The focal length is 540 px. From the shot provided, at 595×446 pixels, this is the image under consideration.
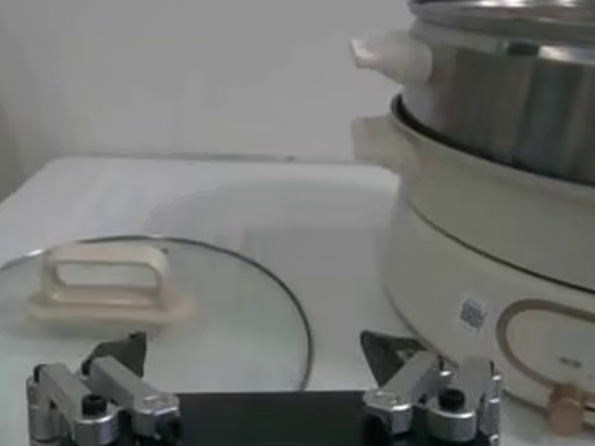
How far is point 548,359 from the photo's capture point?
31.6cm

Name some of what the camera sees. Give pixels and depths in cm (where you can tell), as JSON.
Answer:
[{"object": "lid", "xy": [102, 336]}, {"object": "table", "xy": [241, 187], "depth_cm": 63.9}]

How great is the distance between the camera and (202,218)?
55.6 cm

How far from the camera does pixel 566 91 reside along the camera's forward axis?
265 millimetres

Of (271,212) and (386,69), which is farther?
(271,212)

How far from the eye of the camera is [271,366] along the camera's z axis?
0.361 m

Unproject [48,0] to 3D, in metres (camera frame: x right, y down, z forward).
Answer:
(-0.304, -0.272, 0.619)

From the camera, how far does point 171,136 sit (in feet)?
2.306

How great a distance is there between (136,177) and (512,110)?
0.474 m

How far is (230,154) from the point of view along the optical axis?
718 millimetres

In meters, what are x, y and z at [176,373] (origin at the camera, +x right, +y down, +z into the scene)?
(-0.080, 0.099, 0.349)

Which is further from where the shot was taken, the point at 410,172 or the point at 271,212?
the point at 271,212

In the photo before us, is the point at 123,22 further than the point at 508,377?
Yes

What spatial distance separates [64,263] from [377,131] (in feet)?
0.767

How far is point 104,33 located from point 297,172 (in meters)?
0.298

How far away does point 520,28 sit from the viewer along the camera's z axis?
0.893 feet

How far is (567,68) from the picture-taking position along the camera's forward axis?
0.858ft

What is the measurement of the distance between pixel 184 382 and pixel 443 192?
0.661 feet
